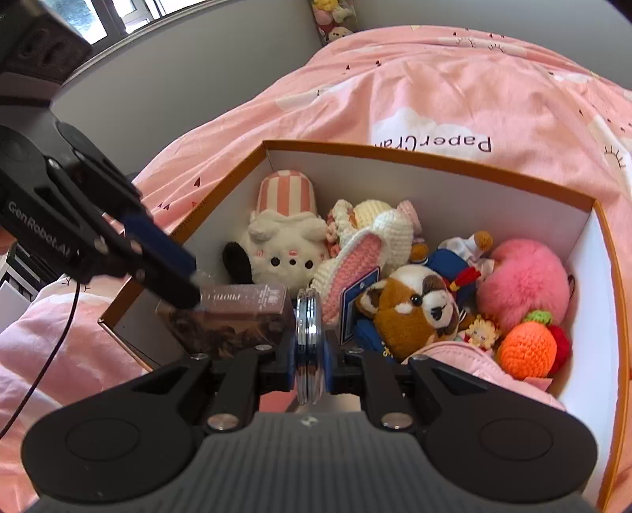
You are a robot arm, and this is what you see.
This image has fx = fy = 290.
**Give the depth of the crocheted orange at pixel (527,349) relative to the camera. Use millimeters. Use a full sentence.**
The photo places the crocheted orange at pixel (527,349) at a depth of 146 mm.

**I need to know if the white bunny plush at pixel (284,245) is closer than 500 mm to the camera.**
Yes

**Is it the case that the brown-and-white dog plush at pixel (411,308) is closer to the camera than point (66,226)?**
No

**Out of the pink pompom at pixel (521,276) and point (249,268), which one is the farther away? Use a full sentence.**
Between point (249,268) and the pink pompom at pixel (521,276), the one that lies farther from the camera is point (249,268).

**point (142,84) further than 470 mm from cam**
Yes

